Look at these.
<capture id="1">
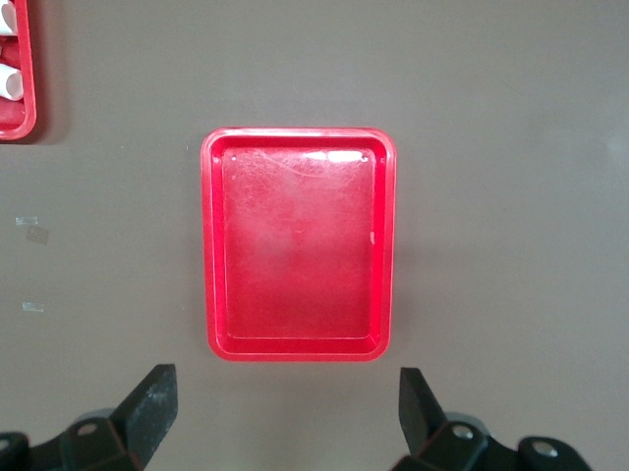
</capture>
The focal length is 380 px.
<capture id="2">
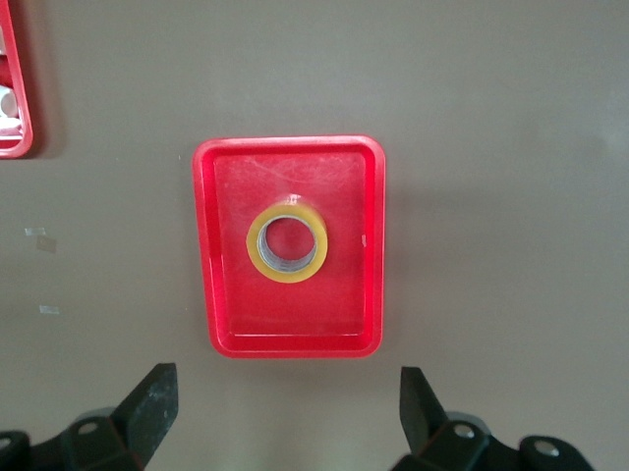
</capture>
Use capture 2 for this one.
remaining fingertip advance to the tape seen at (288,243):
415 mm
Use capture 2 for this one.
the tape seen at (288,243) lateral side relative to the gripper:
left
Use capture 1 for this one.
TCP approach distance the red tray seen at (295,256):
399 mm
